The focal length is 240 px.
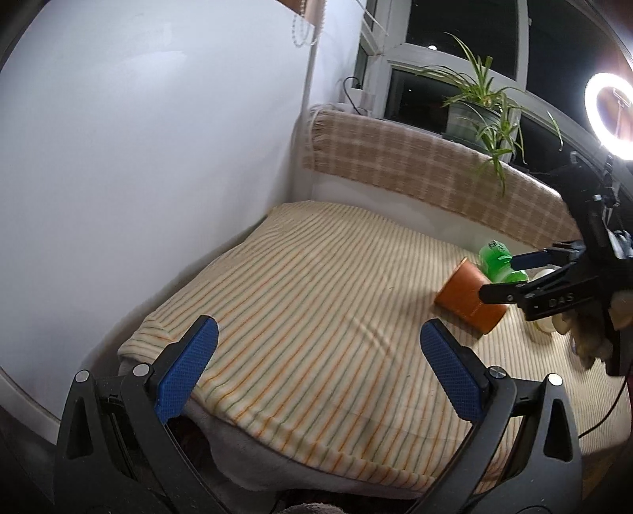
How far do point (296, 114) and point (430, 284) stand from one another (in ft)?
1.371

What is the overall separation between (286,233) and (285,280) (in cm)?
11.8

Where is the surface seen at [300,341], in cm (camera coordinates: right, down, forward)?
(-1.5, 8.5, 21.9)

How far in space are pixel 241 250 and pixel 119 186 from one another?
19.0 centimetres

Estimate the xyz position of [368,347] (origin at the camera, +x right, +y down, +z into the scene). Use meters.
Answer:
(0.051, 0.095, 0.223)

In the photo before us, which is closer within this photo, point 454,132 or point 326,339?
point 326,339

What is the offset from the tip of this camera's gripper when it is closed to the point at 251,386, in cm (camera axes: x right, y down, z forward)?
(-5.2, 7.5, 4.0)

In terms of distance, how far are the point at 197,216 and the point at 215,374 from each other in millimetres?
222

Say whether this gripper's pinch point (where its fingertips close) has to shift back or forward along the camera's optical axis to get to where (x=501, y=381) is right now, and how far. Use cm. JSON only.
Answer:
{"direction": "back", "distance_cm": 7.7}

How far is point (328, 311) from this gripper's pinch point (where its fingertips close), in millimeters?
132

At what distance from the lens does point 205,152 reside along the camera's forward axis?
280 mm

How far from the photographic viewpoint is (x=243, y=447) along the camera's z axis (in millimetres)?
129

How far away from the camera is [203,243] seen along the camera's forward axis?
34.3cm

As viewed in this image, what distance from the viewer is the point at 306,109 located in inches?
18.40

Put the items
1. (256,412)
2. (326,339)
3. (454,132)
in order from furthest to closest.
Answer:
(454,132) → (326,339) → (256,412)

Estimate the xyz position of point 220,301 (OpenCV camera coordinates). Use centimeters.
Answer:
(-10.3, 5.3, 24.3)

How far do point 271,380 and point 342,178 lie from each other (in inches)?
17.15

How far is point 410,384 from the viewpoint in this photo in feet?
0.618

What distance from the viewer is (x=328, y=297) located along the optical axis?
27.5cm

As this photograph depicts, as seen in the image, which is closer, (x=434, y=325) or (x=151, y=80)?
(x=434, y=325)

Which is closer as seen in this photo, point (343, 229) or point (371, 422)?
point (371, 422)

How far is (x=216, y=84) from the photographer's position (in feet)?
0.784

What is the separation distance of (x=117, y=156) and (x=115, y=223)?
0.069m

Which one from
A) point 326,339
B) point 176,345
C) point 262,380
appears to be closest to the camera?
point 176,345

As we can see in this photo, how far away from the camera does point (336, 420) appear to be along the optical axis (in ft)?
0.512

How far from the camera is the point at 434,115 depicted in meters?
1.010

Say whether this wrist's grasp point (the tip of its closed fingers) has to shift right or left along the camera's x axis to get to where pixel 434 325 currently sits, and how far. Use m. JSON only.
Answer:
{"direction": "right", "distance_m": 0.052}
